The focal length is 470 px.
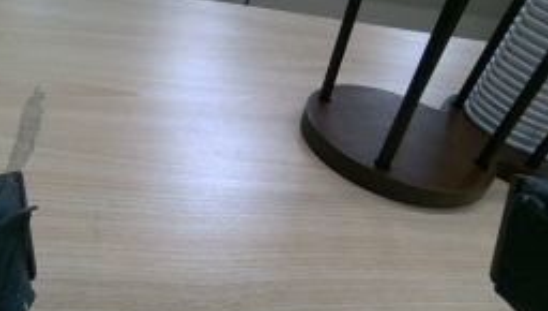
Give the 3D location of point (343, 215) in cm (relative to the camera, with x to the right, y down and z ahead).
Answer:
(3.0, 2.7, 21.4)

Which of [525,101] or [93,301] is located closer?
[93,301]

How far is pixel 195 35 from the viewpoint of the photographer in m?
0.351

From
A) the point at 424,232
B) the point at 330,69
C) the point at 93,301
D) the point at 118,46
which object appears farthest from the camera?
the point at 118,46

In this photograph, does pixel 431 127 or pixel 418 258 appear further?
pixel 431 127

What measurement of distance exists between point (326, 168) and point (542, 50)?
13.8 centimetres

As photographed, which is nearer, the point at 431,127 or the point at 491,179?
the point at 491,179

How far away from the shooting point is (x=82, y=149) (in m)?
0.201

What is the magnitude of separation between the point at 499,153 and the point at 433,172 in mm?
64

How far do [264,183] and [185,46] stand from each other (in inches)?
6.07

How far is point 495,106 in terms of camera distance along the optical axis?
298 mm

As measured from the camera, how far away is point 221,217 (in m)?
0.190

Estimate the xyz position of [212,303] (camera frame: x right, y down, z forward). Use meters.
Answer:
(-0.021, 0.050, 0.153)

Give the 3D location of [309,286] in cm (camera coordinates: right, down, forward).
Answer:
(1.3, 4.8, 17.2)

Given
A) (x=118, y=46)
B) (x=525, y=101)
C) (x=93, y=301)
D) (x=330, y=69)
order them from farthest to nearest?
(x=118, y=46)
(x=330, y=69)
(x=525, y=101)
(x=93, y=301)

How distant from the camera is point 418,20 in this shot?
5.797 ft

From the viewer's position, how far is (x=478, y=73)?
31.4 centimetres

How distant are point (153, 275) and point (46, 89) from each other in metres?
0.135

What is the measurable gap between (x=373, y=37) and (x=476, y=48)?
12.7 centimetres

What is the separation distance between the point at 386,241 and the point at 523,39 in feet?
0.517

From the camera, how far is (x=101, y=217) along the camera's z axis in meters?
0.170

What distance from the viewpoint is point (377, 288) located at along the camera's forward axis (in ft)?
0.596

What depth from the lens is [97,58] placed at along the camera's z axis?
27.7cm
